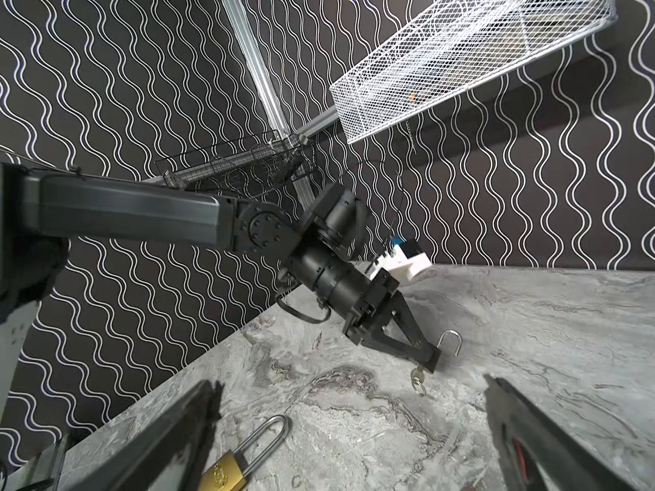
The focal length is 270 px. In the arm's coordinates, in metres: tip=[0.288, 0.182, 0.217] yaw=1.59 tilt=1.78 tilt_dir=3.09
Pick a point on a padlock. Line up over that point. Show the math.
Padlock: pixel (227, 473)
Spot straight below the gripper: below the picture
Gap right in the picture ≈ -0.220 m
Gap up in the picture ≈ 0.174 m
Picture right, in the arm's axes = (cos(yaw), sin(yaw)) = (cos(1.59), sin(1.59)) = (-0.019, 1.000)
Picture up, in the arm's axes = (-sin(yaw), cos(yaw)) = (-1.000, -0.019)
Move = gap right * picture right + gap up * picture up = -0.220 * (-0.019, 1.000) + 0.174 * (-1.000, -0.019) = (-0.170, -0.223) m
Goal = tip + move = (0.288, 0.182) + (-0.170, -0.223) = (0.118, -0.041) m
Distance to move = sqrt((-0.170)^2 + (-0.223)^2) = 0.280 m
Lined up to begin with (within 0.02 m)? 0.280 >= 0.02, so no
